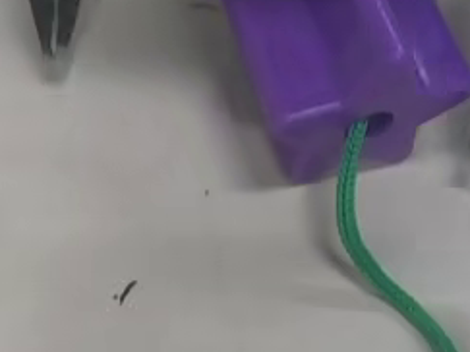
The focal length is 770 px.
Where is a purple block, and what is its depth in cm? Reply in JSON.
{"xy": [347, 43], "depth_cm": 11.3}
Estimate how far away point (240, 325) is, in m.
0.117
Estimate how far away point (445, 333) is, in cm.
11.6
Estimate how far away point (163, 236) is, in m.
0.123
